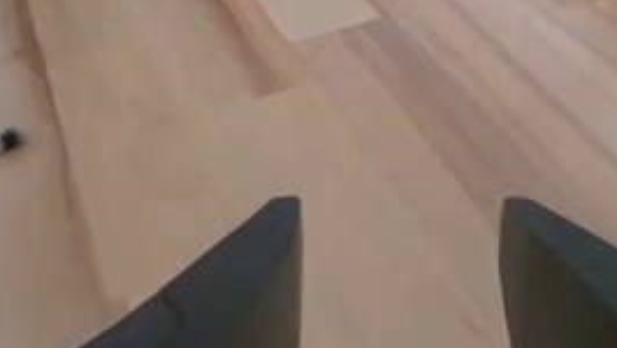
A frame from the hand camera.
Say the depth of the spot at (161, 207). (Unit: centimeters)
24.6 centimeters
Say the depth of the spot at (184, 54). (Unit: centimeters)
30.4 centimeters
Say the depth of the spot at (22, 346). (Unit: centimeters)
21.4 centimeters
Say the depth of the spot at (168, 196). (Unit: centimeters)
25.0 centimeters
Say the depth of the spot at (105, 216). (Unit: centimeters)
24.5 centimeters
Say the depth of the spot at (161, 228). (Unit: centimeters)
24.0 centimeters
